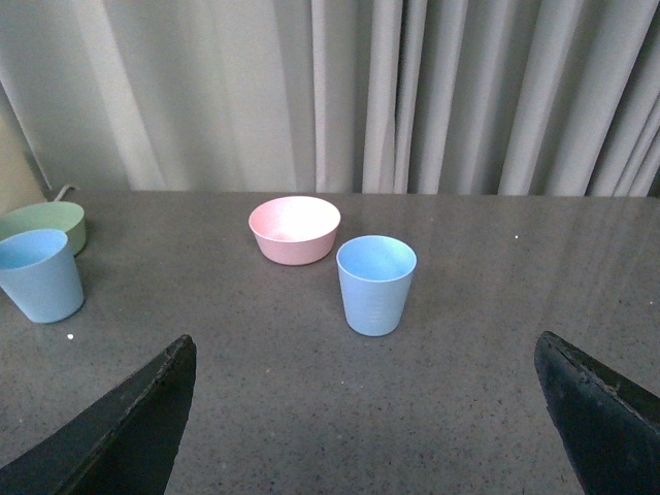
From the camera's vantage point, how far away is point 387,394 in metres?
0.364

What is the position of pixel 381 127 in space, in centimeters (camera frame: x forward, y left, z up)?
(62.6, -7.8, 19.1)

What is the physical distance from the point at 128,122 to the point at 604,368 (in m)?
0.723

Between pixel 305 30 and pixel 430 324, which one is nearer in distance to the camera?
pixel 430 324

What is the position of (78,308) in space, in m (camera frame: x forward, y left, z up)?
(0.463, 0.286, -0.064)

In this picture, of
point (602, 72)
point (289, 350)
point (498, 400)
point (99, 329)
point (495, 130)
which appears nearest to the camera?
point (498, 400)

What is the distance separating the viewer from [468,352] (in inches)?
15.87

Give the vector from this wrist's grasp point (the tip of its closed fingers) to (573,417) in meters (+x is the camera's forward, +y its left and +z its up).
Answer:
(-0.014, -0.044, -0.012)

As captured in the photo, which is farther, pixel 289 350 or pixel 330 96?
pixel 330 96

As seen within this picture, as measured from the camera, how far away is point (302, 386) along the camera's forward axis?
0.372 metres

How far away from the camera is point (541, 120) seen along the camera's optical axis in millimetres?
616

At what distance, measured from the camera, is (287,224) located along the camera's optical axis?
0.592 meters

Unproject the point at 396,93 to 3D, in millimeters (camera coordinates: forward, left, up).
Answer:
(604, -98, 235)

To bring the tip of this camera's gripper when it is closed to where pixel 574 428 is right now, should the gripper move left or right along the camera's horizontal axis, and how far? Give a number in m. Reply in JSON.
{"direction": "right", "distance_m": 0.044}

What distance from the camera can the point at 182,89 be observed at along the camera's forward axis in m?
0.636

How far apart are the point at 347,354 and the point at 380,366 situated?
35mm

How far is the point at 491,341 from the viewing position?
0.415 metres

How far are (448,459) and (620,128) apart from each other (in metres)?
0.570

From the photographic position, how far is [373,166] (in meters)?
0.673

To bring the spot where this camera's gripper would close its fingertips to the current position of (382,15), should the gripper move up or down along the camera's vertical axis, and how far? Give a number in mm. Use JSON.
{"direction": "up", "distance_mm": 333}

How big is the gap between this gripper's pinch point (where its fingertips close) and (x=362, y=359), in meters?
0.308

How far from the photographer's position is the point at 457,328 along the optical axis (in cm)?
43.1

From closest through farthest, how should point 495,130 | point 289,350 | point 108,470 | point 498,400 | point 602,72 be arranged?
point 108,470
point 498,400
point 289,350
point 602,72
point 495,130

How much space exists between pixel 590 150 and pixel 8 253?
2.601ft

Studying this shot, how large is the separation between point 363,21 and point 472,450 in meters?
0.542

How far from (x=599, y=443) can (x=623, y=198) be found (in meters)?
0.754

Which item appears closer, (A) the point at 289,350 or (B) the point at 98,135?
(A) the point at 289,350
